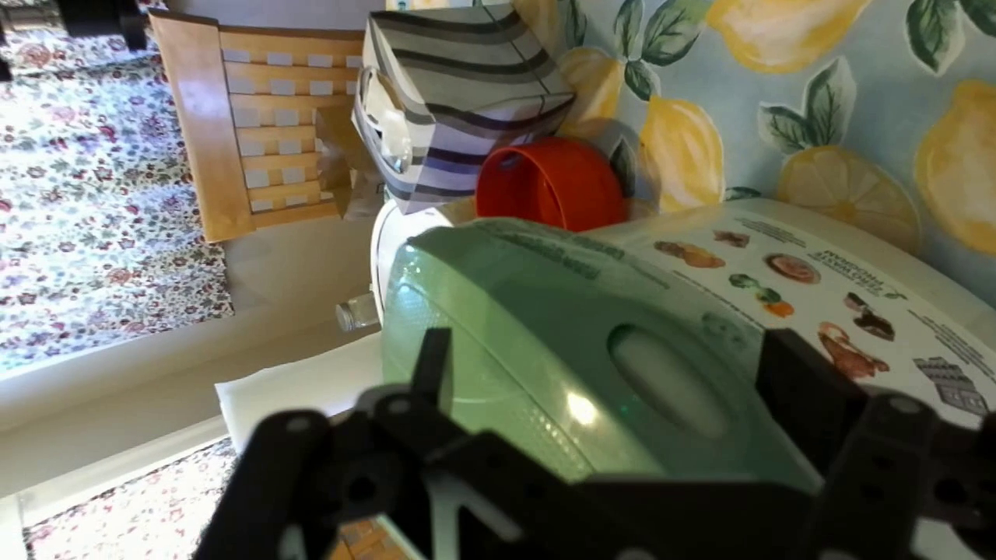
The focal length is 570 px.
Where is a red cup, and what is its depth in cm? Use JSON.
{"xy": [551, 181], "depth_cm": 39.3}
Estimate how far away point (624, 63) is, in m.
0.40
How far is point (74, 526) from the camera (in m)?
1.53
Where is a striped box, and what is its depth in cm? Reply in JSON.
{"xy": [461, 67], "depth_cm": 40.5}
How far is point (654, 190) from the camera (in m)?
0.41
